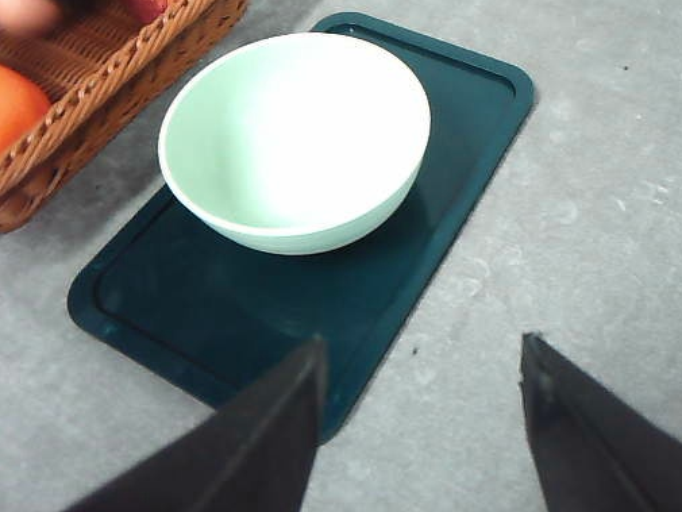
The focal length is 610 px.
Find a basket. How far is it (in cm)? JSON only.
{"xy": [131, 62], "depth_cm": 34.2}
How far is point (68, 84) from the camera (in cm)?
41.0
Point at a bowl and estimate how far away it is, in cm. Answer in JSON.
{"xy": [293, 142], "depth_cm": 35.8}
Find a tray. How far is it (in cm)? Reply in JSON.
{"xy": [203, 308], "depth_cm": 31.7}
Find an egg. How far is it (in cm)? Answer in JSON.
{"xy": [14, 2], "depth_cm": 34.2}
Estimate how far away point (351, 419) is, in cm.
28.6
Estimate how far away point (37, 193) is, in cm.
34.6
